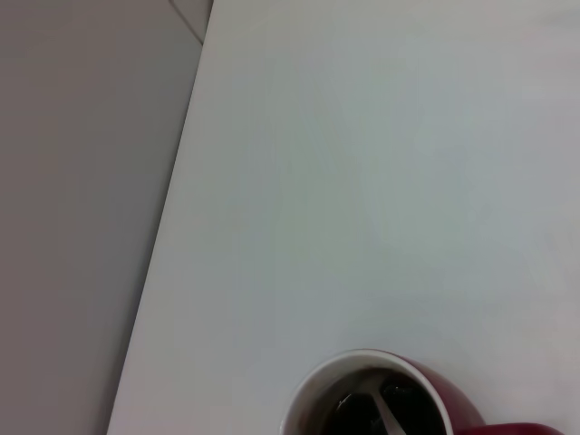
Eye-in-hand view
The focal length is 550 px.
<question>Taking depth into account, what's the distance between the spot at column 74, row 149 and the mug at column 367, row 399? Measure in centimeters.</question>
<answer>The distance is about 26.8 centimeters.</answer>
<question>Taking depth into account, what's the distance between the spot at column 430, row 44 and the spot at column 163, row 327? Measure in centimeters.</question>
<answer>The distance is about 29.9 centimeters.</answer>
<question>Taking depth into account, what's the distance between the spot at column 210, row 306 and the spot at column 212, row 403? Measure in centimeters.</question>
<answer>The distance is about 7.1 centimeters.</answer>
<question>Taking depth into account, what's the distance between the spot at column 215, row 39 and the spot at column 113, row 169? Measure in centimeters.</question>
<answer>The distance is about 20.3 centimeters.</answer>
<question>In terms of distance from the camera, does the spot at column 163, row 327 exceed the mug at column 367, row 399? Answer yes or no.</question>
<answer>Yes.</answer>
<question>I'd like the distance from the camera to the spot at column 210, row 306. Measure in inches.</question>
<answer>Looks like 16.2 inches.</answer>
